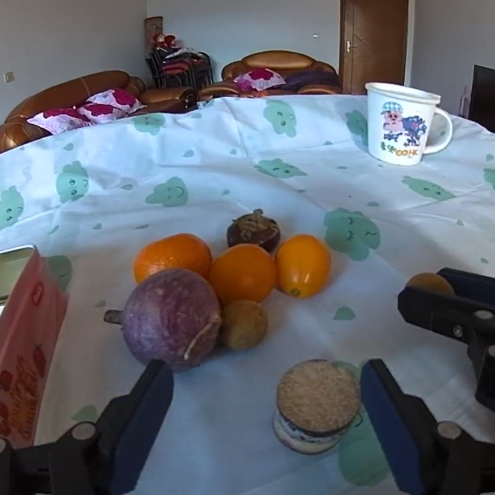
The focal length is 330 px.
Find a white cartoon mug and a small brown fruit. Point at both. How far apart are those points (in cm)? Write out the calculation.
White cartoon mug: at (401, 113), depth ≈ 33.2 cm
Small brown fruit: at (243, 319), depth ≈ 15.9 cm
Offset in the image plane ≈ 27.9 cm
Depth offset = 33.2 - 15.9 = 17.3 cm
Total distance = √(offset in the image plane² + depth offset²) = √(27.9² + 17.3²) = 32.8 cm
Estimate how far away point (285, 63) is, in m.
3.28
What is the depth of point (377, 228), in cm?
25.1
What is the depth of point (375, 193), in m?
0.31
